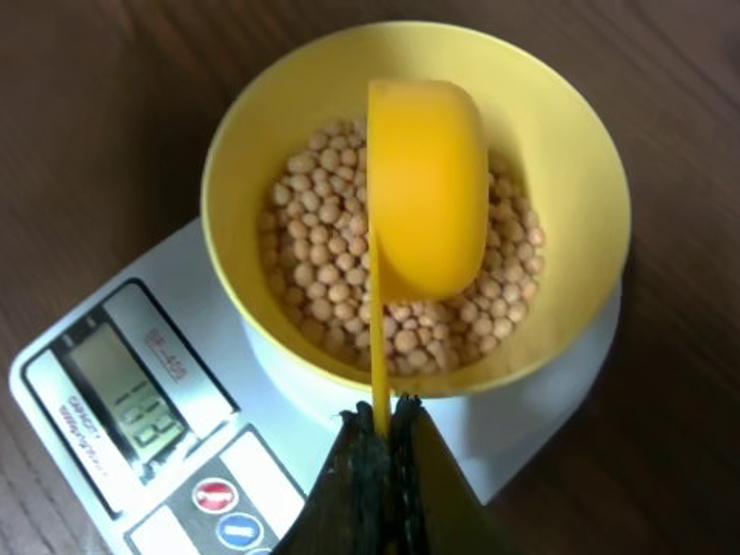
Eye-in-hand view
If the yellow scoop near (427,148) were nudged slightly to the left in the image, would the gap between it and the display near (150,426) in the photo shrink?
yes
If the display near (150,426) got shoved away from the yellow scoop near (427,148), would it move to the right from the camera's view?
no
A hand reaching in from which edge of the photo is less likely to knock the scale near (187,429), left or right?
right
